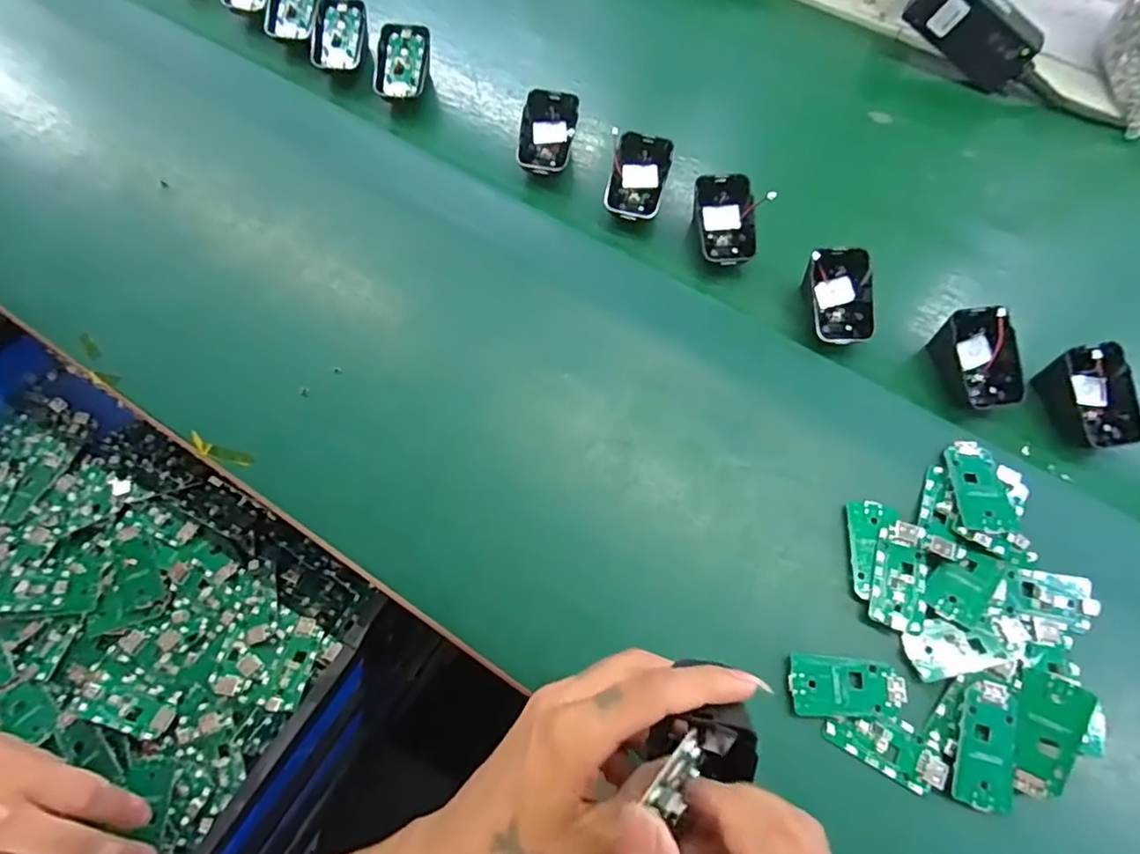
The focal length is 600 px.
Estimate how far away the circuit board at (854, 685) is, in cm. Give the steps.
Edge pixels: (786, 685), (907, 691)
Real span ≈ 6.8 cm
Apparent span = √((907 − 786)² + (691 − 685)²) = 121 px
Distance = focal length × real span / apparent span = 600 × 6.8 / 121 = 33.7 cm
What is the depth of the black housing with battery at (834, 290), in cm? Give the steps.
Edge pixels: (838, 248), (838, 346)
Real span ≈ 7.1 cm
Apparent span = 346 − 248 = 98 px
Distance = focal length × real span / apparent span = 600 × 7.1 / 98 = 43.5 cm
